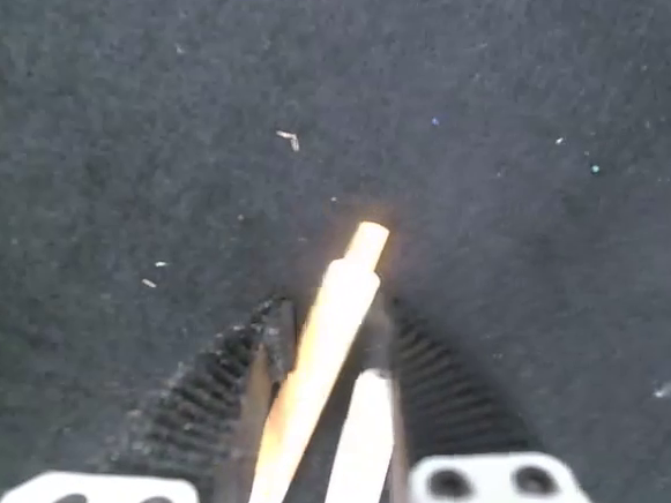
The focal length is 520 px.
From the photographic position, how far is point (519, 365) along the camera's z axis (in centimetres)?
12.8

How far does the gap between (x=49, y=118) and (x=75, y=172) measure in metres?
0.011

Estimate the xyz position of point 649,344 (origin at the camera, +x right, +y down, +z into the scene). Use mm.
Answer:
(78, 23, 131)

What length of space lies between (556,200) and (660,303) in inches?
1.57

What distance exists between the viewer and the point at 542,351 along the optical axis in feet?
0.420

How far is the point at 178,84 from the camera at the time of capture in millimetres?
100

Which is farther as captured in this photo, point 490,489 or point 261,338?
point 261,338

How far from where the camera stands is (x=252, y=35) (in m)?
0.099

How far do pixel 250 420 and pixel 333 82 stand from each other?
0.222 feet

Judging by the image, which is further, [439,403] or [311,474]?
[311,474]

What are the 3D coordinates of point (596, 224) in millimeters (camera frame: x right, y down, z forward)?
(59, -6, 120)

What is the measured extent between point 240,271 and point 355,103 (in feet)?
0.140

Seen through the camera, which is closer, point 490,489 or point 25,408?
point 490,489

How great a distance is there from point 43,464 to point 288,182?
0.085m

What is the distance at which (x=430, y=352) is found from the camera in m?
0.108

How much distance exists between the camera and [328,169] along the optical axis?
0.356ft

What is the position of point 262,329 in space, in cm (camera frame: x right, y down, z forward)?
(-1.5, 1.7, 11.1)

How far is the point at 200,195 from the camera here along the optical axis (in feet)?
0.351

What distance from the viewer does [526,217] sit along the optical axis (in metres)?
0.117

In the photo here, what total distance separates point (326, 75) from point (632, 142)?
0.225 feet

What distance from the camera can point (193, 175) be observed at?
10.6 cm
